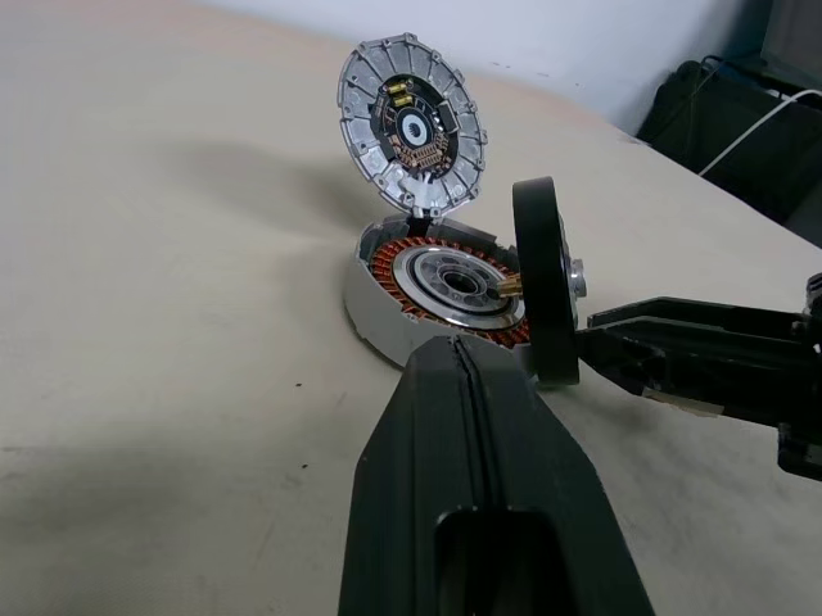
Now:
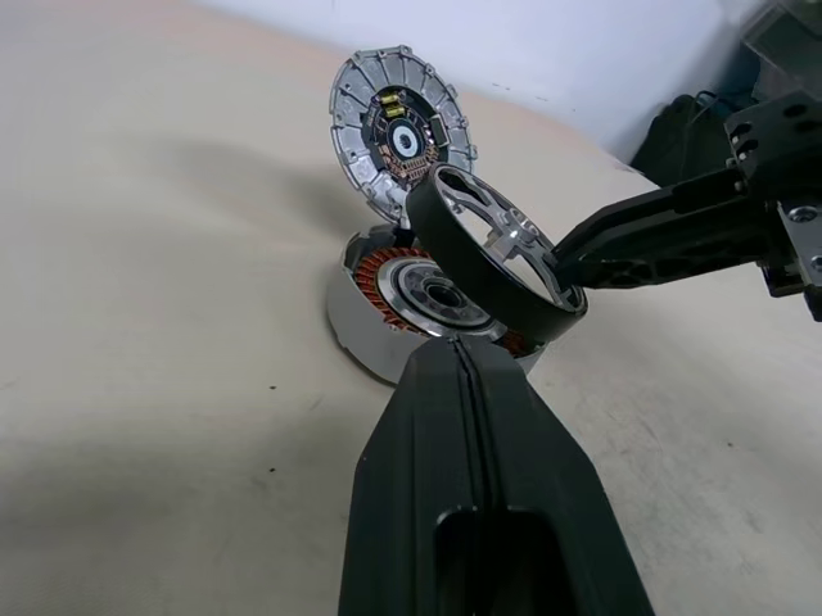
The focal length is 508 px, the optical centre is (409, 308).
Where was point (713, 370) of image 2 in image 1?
hidden
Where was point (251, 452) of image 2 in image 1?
[281, 448]
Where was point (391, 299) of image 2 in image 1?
[407, 288]
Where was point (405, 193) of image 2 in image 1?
[416, 182]
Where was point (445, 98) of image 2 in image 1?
[452, 83]
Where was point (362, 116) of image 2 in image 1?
[370, 106]
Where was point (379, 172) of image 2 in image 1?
[390, 162]
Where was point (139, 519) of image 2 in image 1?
[180, 517]
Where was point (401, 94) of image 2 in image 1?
[408, 82]
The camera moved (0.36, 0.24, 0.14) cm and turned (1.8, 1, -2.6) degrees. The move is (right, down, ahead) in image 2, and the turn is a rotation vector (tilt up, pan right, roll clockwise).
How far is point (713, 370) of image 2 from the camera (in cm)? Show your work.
Match in image 1: hidden, so can't triangulate
Estimated depth ≈ 30.5 cm
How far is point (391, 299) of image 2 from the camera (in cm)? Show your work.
Match in image 1: (407, 288)
Lens distortion: small
With the camera's turn undone = (407, 288) rotated by (-1.8, -1, 2.6) degrees = (399, 304)
Shift in x = 399 − 391 = 8 px, too small to triangulate
Estimated depth ≈ 19.6 cm
